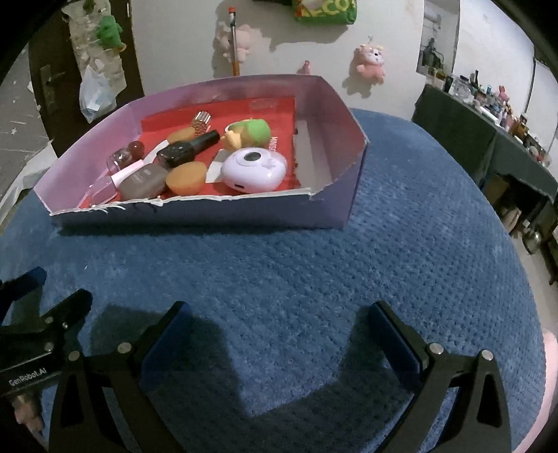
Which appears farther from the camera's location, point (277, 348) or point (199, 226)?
point (199, 226)

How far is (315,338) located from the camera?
10.2cm

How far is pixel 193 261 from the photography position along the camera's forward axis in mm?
132

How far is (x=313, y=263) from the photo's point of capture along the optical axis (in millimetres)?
130

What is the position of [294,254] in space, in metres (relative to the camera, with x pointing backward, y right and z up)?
(-0.134, 0.009, -0.008)

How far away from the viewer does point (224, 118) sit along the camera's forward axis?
266mm

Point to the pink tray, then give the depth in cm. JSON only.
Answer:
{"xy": [345, 115], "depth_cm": 12.6}

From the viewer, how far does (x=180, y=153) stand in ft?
0.61

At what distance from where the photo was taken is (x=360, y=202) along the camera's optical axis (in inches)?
6.42

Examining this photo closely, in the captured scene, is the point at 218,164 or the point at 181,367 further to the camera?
the point at 218,164

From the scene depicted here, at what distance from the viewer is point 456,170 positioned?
213 millimetres

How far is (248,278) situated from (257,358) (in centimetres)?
4.8

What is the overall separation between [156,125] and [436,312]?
0.41 metres

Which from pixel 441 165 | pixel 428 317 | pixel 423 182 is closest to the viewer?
pixel 428 317

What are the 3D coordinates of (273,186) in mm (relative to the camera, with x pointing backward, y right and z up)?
(-155, -5, 41)

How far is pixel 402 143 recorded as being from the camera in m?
0.24

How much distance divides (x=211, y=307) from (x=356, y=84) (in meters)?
1.39
